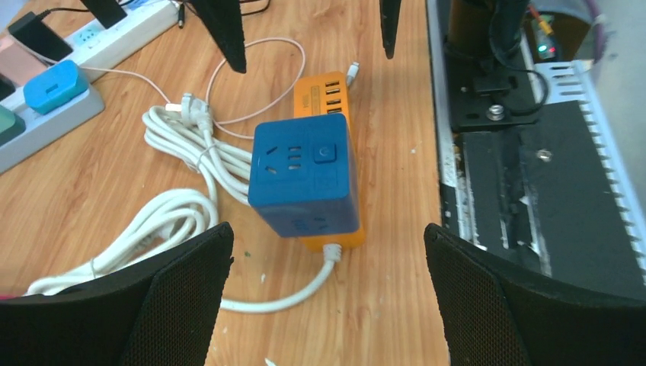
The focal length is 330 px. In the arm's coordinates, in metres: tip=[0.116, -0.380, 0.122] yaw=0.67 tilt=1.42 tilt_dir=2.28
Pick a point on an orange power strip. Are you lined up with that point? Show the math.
Orange power strip: at (321, 89)
Spot straight below the gripper: (363, 287)
Offset right in the picture ≈ -0.026 m
Offset up in the picture ≈ 0.166 m
Picture right, in the arm's axes = (cos(yaw), sin(yaw)) = (cos(0.67), sin(0.67)) = (0.784, 0.621)
Picture up, in the arm's axes = (-sin(yaw), cos(yaw)) = (-0.621, 0.784)
Move = offset right × picture right + offset up × picture up = -0.026 × (0.784, 0.621) + 0.166 × (-0.621, 0.784) = (-0.123, 0.114) m
Goal = tip + move = (0.116, -0.380) + (-0.123, 0.114) = (-0.007, -0.266) m
Length of the move = √((-0.123)² + 0.114²) = 0.168 m
Lined up (within 0.02 m)? 0.168 ≥ 0.02, so no
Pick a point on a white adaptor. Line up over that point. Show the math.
White adaptor: at (103, 46)
Spot straight below the gripper: (363, 287)
Offset right in the picture ≈ -0.320 m
Offset up in the picture ≈ 0.307 m
Picture right, in the arm's axes = (cos(yaw), sin(yaw)) = (cos(0.67), sin(0.67)) = (0.784, 0.621)
Picture up, in the arm's axes = (-sin(yaw), cos(yaw)) = (-0.621, 0.784)
Move = offset right × picture right + offset up × picture up = -0.320 × (0.784, 0.621) + 0.307 × (-0.621, 0.784) = (-0.442, 0.042) m
Goal = tip + move = (0.116, -0.380) + (-0.442, 0.042) = (-0.326, -0.338) m
Length of the move = √((-0.442)² + 0.042²) = 0.444 m
Already lined up (within 0.02 m)? 0.444 ≥ 0.02, so no
